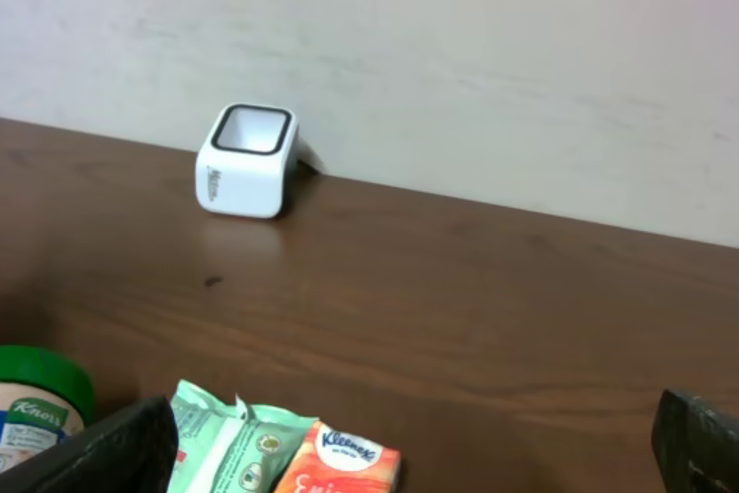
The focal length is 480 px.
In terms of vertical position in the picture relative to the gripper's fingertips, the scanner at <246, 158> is further up.
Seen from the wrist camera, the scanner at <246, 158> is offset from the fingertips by 16 centimetres to the left.
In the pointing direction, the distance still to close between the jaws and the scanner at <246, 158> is 40 centimetres.
